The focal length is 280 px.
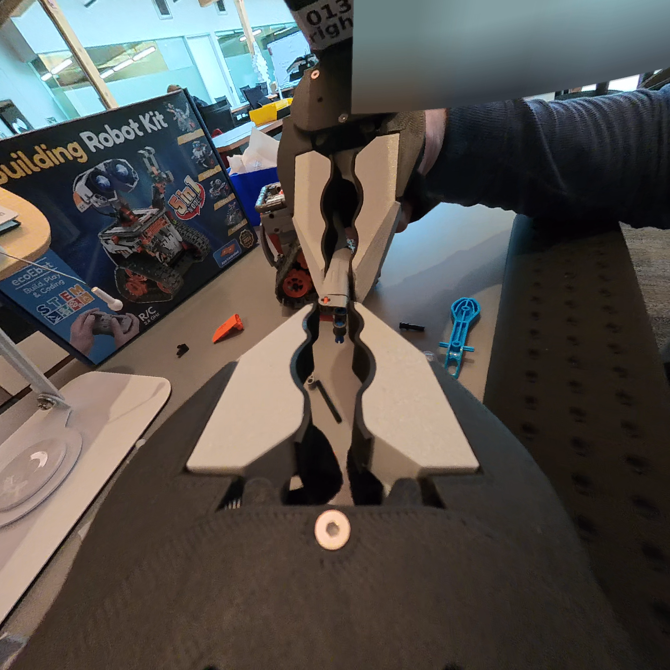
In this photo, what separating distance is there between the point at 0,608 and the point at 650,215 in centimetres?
60.5

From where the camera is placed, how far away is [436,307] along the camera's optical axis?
29.9 centimetres

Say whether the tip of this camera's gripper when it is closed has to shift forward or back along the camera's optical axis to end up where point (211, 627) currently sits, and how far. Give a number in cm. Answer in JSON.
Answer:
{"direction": "back", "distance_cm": 11.2}

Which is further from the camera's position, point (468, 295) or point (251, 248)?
point (251, 248)

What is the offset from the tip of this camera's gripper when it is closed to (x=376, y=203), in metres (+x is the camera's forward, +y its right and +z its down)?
(0.005, 0.023, -0.058)

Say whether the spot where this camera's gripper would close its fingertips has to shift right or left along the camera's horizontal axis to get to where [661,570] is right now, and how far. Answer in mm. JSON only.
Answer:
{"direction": "right", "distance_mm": 140}

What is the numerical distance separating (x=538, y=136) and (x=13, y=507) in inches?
20.96

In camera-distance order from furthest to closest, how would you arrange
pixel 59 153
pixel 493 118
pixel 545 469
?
pixel 59 153 > pixel 493 118 > pixel 545 469

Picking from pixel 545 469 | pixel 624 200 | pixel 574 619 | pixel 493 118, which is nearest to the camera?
pixel 574 619

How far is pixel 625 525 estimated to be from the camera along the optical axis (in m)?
0.133

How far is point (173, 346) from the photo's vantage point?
35.7cm

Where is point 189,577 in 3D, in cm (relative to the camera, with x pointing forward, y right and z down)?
(4.4, -2.3, 3.8)

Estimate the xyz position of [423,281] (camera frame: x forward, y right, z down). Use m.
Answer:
(0.335, 0.105, -0.064)

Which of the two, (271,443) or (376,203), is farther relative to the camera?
(376,203)

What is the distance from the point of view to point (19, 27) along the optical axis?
430.6 centimetres

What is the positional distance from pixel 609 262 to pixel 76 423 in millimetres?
545

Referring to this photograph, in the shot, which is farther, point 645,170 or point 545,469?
point 645,170

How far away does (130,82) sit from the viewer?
4.975 meters

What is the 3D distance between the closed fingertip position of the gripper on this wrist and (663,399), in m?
0.203

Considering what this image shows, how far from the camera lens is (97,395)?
31.5 cm

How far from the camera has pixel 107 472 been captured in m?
0.241

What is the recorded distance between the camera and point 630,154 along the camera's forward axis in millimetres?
238

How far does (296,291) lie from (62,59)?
24.745ft

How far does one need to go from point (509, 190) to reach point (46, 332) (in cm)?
51.2

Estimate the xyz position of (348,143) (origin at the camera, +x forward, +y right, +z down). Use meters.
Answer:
(0.180, 0.008, -0.123)

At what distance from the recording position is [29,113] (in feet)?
15.440

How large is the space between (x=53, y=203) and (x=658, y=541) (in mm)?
532
